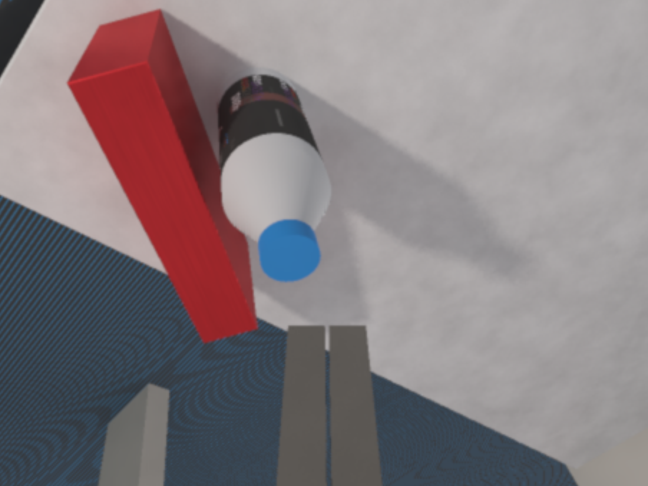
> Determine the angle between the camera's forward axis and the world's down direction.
about 40°
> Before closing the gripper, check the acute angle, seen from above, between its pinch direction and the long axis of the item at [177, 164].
about 80°
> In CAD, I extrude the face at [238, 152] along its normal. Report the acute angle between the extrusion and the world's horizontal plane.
about 0°
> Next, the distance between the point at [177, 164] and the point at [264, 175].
about 6.0 cm
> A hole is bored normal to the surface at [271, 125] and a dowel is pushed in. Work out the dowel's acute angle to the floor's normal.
about 90°
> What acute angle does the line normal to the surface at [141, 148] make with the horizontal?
about 90°
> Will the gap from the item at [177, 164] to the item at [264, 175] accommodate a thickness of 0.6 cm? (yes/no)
yes
